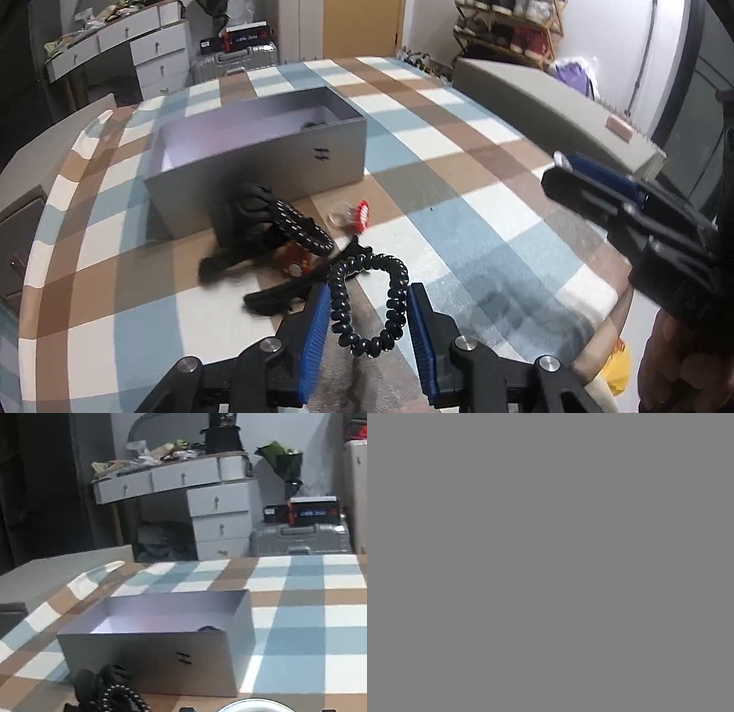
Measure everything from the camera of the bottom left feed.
Q: Compare the depth of pixel (286, 554) and pixel (353, 644). Which is farther?
A: pixel (353, 644)
B: pixel (286, 554)
A: B
Q: closer to camera: pixel (61, 666) or pixel (324, 480)?
A: pixel (61, 666)
B: pixel (324, 480)
A: A
Q: Which is the more distant of pixel (170, 422) and pixel (345, 513)?
A: pixel (170, 422)
B: pixel (345, 513)
A: A
Q: How far away from the viewer does pixel (265, 419) sit?
A: 204 cm
B: 119 cm
A: A
Q: For the log: distance between pixel (345, 513) and pixel (170, 422)?
A: 127 cm
B: 235 cm
A: A
